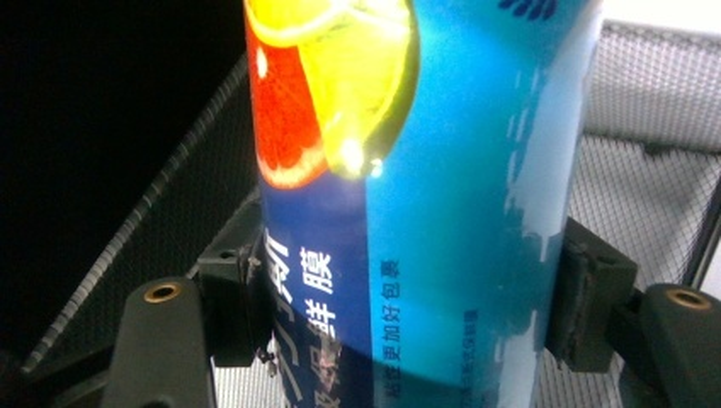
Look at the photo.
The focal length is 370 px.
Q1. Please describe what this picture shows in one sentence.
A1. The picture shows a blue package with citrus fruit images and Chinese text between two black gripper fingers, with a mesh surface behind it.

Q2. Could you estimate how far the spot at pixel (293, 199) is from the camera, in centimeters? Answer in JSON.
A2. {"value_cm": 6.1}

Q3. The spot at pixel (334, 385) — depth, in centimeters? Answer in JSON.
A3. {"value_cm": 6.7}

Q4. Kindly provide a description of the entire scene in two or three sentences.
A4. A glossy package in light and dark blue, decorated with pictures of sliced citrus fruit and printed with Chinese characters, stands upright between the black fingers of a gripper. Behind it is a grey and white mesh material. The upper left of the scene is very dark, while the upper right corner is bright.

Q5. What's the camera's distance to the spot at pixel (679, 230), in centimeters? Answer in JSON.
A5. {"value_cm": 18.9}

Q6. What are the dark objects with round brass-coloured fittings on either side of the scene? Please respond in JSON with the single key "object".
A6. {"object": "gripper fingers"}

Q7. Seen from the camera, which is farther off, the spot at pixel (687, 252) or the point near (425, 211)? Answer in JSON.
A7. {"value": "spot at pixel (687, 252)"}

